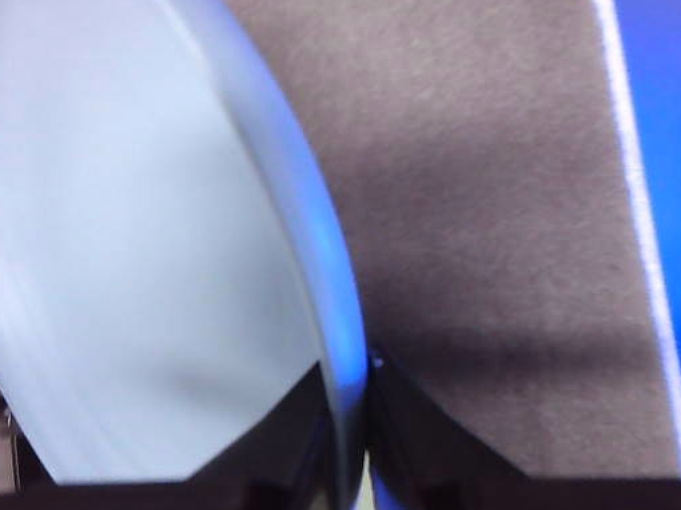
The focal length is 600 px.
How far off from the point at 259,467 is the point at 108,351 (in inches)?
5.45

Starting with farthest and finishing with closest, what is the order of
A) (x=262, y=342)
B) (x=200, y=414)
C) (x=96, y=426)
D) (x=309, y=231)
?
1. (x=96, y=426)
2. (x=200, y=414)
3. (x=262, y=342)
4. (x=309, y=231)

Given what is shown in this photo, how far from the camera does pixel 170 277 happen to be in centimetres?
17.3

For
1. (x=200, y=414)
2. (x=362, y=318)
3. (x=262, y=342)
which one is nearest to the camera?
(x=262, y=342)

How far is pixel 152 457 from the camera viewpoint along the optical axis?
0.199 meters

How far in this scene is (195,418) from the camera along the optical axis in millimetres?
185

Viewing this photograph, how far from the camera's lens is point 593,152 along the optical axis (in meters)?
0.222

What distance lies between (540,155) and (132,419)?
175 millimetres

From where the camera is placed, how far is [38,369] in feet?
0.738

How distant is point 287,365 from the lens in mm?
154

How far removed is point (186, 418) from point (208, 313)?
0.041m

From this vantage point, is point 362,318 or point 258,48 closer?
point 362,318

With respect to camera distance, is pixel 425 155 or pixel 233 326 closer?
pixel 233 326

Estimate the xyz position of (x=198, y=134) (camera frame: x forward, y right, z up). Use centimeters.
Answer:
(14.2, -3.3, 2.8)

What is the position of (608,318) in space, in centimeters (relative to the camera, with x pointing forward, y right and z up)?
(22.1, 9.8, -2.3)

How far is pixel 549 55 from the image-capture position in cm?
22.9

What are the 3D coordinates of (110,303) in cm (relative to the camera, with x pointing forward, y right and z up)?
(19.7, -7.3, -1.6)

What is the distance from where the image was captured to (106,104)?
159mm

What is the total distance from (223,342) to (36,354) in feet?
0.316

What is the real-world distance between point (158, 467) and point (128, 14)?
0.448ft

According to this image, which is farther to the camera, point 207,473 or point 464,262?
point 464,262

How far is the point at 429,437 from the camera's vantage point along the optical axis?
0.295 feet

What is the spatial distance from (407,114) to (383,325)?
0.308 ft
